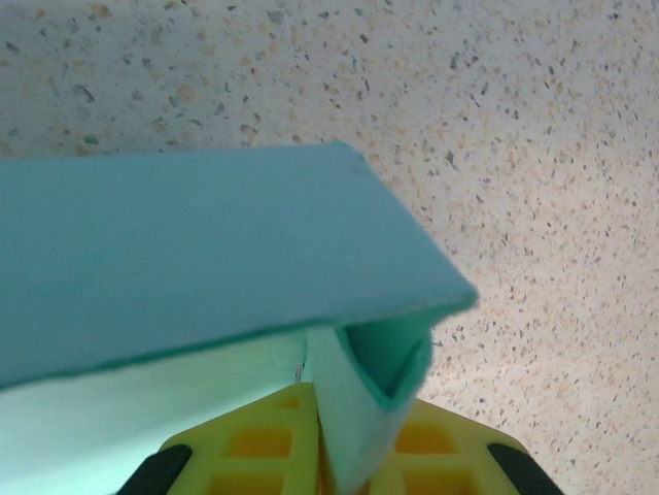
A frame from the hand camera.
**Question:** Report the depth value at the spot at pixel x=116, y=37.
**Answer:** Maybe 9.5 cm.

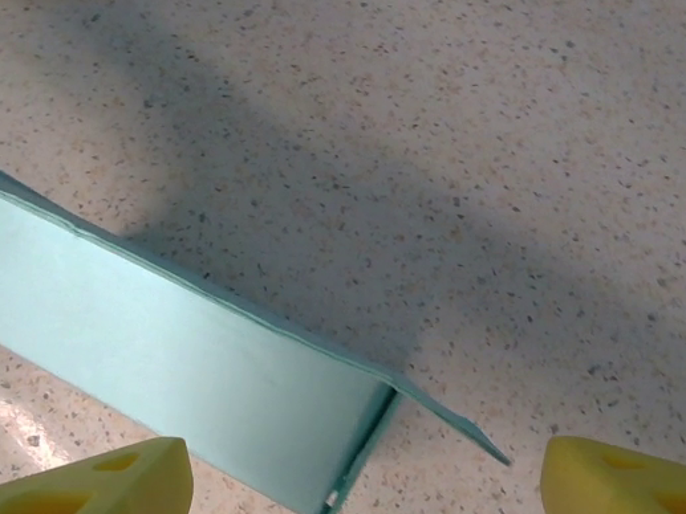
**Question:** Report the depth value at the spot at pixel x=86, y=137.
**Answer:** Maybe 27.4 cm.

